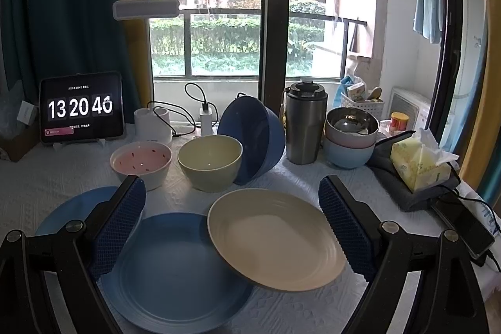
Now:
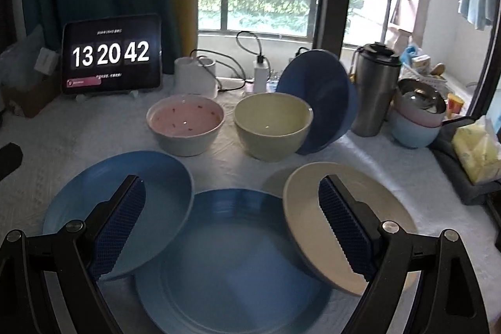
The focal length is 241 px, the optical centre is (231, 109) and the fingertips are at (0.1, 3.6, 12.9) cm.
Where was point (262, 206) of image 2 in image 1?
[200, 226]
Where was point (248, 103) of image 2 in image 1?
[190, 145]
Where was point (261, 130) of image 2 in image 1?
[201, 166]
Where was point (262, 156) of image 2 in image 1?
[204, 188]
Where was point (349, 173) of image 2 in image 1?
[276, 196]
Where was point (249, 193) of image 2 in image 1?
[188, 215]
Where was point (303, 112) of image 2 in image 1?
[236, 149]
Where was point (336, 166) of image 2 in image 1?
[263, 190]
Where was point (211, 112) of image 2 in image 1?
[162, 154]
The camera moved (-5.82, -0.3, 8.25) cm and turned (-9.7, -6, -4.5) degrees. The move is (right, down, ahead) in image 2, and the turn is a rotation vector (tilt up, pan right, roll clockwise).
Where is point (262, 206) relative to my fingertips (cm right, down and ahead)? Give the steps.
Same point in image 1: (200, 226)
Lens distortion: too large to triangulate
Depth by eye ~ 26.4 cm
Right of the camera ~ 3.6 cm
Down from the camera ~ 11.4 cm
From the fingertips = (right, down, depth) - fingertips = (3.6, 11.4, 26.4) - (0.1, 3.6, 12.9) = (3.5, 7.8, 13.5) cm
If I closed now, would that point be between the fingertips? no
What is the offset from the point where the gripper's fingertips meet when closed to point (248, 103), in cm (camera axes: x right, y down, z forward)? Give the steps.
Same point in image 1: (190, 145)
Lens distortion: small
With the camera's turn undone = (190, 145) rotated by (9.7, 6, 4.5) degrees = (215, 101)
Disparity in x = 215 - 248 = -33 px
Pixels from centre = 215 - 231 = -16 px
Depth = (focal length * move right - pixels from centre * move ahead) / disparity = (241 * (-5.82) - (-16) * 8.25) / (-33) = (-1402.62 - (-132)) / (-33) = -1270.62 / (-33) = 38.5 cm
Right of the camera = (x - centre x) * depth / focal length = (248 - 231) * 38.5 / 241 = 2.7 cm
Down from the camera = (y - centre y) * depth / focal length = (103 - 109) * 38.5 / 241 = -1.0 cm
From the fingertips = (right, down, depth) - fingertips = (2.7, -1.0, 38.5) - (0.1, 3.6, 12.9) = (2.6, -4.6, 25.6) cm
If I closed now, would that point be between the fingertips? no
